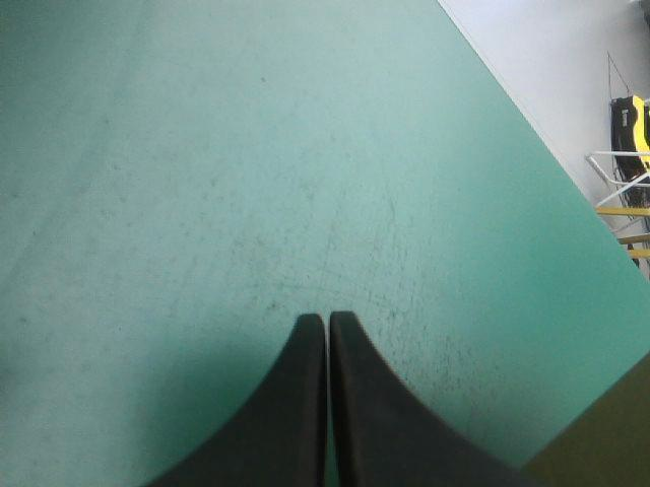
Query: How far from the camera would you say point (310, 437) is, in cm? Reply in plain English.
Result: Point (310, 437) appears at a camera distance of 7.0 cm.
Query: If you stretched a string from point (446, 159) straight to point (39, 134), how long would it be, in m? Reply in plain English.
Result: The distance separating point (446, 159) and point (39, 134) is roughly 0.361 m.
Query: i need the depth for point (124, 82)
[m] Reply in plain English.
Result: Along the camera's viewing axis, point (124, 82) is 0.261 m out.
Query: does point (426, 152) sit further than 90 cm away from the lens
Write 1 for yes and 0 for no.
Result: 0
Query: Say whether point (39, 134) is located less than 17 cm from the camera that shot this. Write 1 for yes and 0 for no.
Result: 0
